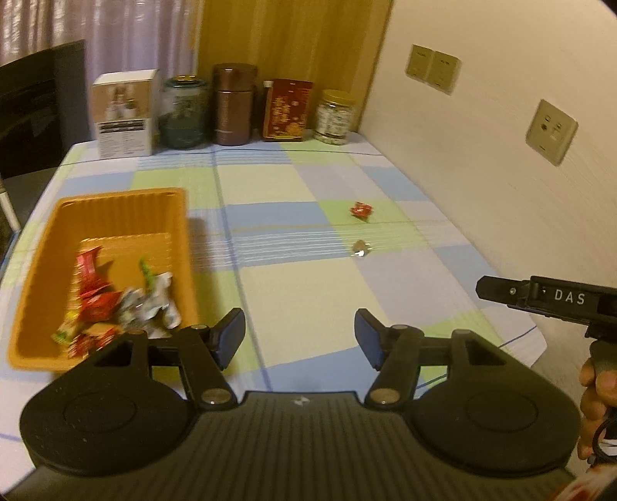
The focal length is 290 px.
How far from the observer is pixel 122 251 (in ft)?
1.189

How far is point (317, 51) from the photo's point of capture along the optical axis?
2.131 feet

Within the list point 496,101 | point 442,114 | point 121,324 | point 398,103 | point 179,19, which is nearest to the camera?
point 121,324

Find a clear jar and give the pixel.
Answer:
(334,118)

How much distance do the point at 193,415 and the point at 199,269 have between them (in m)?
0.341

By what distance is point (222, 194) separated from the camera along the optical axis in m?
0.512

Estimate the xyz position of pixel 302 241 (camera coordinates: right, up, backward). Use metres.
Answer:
(0.003, 0.005, -0.451)

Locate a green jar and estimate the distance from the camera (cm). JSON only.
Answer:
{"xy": [184, 114], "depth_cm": 55.9}

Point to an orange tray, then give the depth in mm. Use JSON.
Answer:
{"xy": [116, 210], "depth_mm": 361}

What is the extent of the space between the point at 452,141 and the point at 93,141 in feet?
2.905

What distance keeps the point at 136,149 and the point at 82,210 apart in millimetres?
269

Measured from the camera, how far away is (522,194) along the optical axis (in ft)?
1.331

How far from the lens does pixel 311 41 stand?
0.626 m

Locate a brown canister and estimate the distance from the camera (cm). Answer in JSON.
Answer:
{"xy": [234, 104], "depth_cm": 59.6}

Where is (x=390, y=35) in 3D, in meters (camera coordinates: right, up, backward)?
(0.256, 0.599, -0.641)

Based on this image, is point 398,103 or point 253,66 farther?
point 398,103

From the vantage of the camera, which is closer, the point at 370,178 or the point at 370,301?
the point at 370,301

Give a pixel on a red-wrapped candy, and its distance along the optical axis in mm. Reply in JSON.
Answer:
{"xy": [361, 210], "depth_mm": 516}

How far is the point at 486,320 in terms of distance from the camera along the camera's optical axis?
38.2 cm

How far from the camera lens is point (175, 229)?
1.198 feet

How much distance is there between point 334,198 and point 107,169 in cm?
48.9

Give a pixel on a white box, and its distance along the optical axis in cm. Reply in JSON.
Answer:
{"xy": [125, 114], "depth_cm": 48.3}

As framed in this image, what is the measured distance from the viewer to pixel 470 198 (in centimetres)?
52.5
